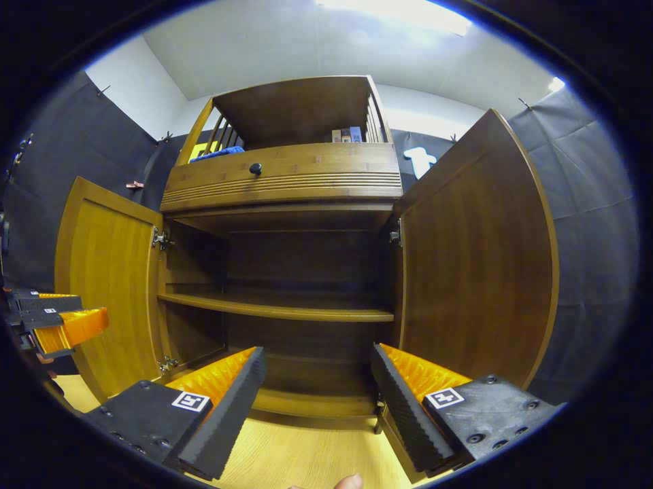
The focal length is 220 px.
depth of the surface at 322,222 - 0.546m
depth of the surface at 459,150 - 0.173m
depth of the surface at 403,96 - 1.174m
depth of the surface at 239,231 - 0.710m
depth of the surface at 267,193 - 0.415m
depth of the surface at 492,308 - 0.136m
